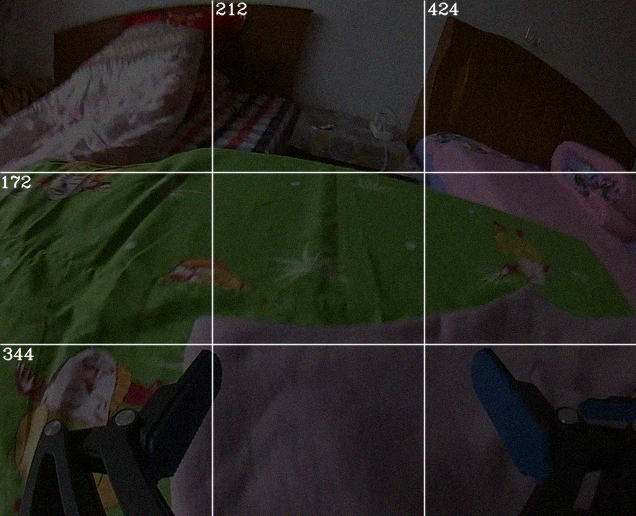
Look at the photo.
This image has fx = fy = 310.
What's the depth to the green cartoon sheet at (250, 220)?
around 29.9 centimetres

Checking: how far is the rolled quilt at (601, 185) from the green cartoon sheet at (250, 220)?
around 155.4 centimetres

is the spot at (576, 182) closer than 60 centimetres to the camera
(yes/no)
no

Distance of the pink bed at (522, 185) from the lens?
around 94.9 centimetres

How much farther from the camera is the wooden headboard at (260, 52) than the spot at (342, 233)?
around 84.1 centimetres

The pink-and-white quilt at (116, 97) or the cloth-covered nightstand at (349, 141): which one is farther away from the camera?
the cloth-covered nightstand

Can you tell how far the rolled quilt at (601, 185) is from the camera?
around 94.2 centimetres

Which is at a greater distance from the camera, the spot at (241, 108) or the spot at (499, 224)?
the spot at (241, 108)

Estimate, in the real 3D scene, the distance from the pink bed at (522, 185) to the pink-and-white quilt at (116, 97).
around 147.8 centimetres

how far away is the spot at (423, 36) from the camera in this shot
around 111.0 centimetres

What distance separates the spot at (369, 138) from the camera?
around 116.9 centimetres

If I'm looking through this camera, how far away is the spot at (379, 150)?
around 111.7 centimetres

